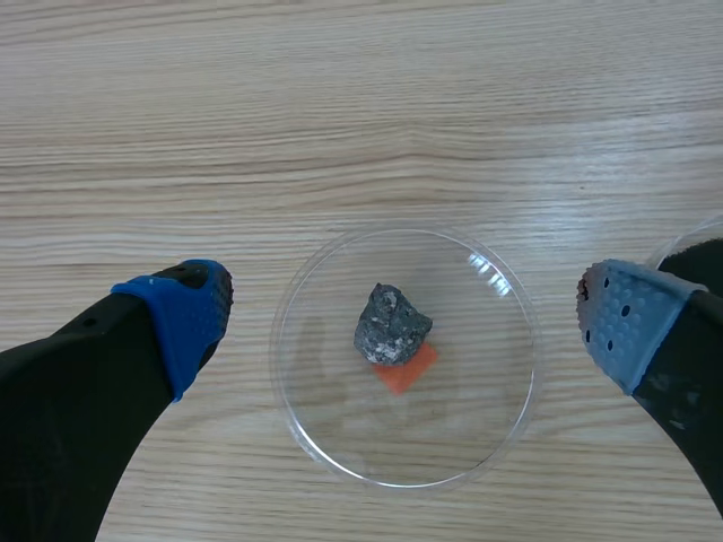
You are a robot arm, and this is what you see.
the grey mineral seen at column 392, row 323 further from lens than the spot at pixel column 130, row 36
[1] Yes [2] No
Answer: [2] No
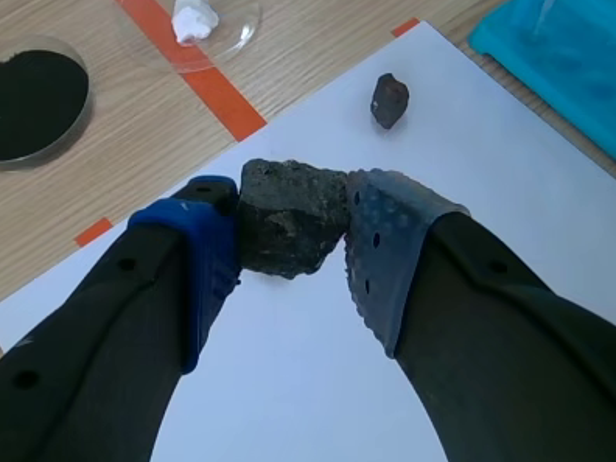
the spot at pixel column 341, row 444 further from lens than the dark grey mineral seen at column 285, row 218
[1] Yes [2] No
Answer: [1] Yes
